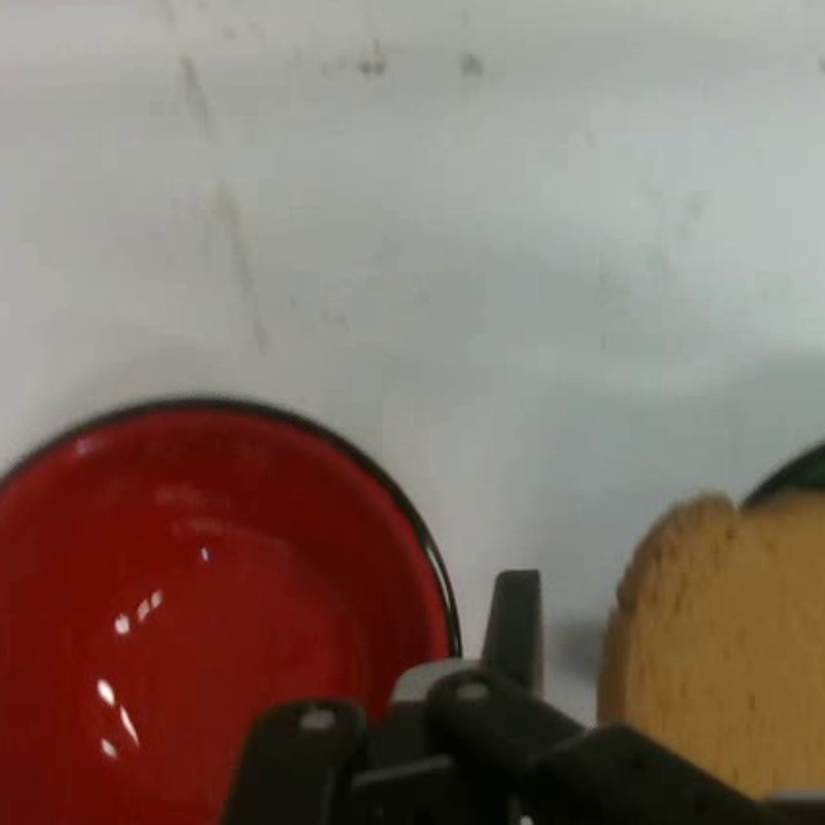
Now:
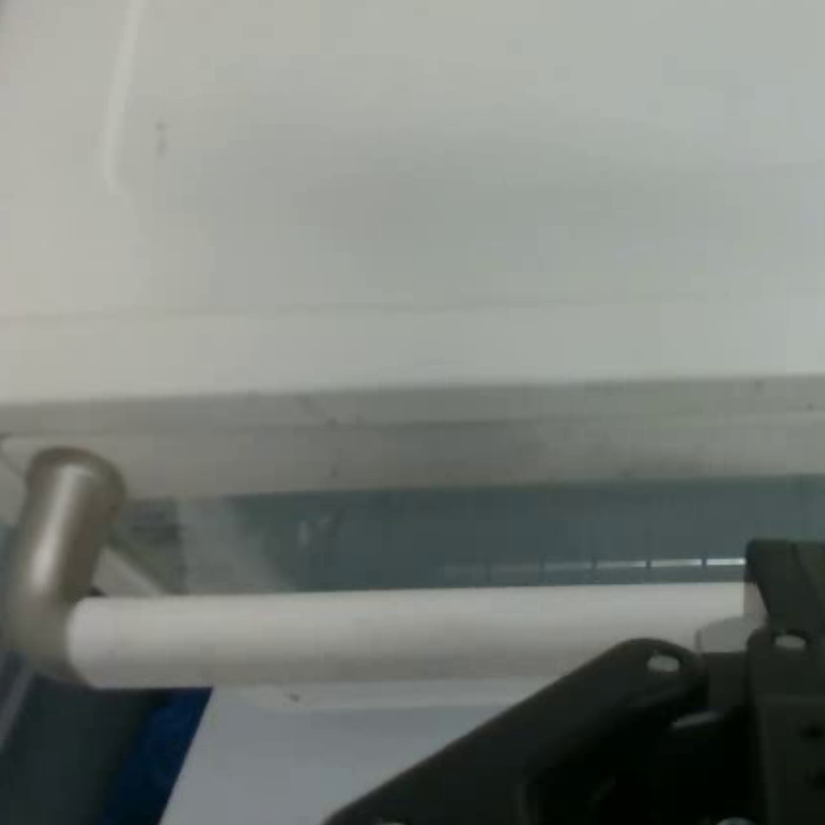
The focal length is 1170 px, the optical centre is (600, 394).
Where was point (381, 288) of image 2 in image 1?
out of view
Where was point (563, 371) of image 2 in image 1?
out of view
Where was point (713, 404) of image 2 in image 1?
out of view
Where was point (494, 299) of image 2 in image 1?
out of view
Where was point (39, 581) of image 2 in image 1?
out of view
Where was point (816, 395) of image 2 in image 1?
out of view
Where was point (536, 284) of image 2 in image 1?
out of view
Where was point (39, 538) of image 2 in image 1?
out of view
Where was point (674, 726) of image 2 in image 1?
moved
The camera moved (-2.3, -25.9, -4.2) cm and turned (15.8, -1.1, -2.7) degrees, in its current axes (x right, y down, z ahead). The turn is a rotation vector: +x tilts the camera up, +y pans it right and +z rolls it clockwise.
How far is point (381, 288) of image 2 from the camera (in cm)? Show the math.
Same point in image 1: out of view, so can't triangulate
Depth by eye ~ 26.9 cm
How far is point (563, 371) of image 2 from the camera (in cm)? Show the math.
Same point in image 1: out of view, so can't triangulate
Depth by eye ~ 26.0 cm
